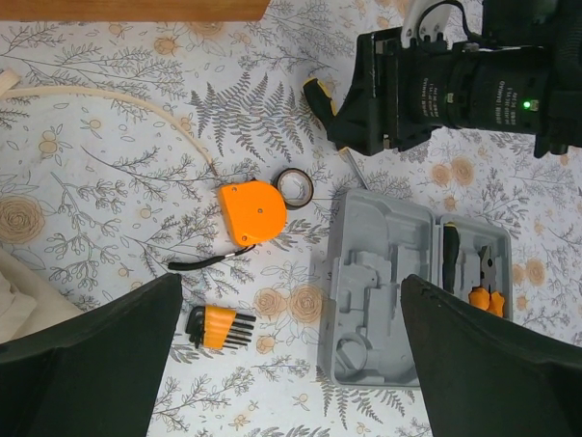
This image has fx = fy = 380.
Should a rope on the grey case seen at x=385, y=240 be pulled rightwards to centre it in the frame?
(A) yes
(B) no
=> B
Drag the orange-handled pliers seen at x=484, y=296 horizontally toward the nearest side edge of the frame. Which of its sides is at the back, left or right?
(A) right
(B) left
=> B
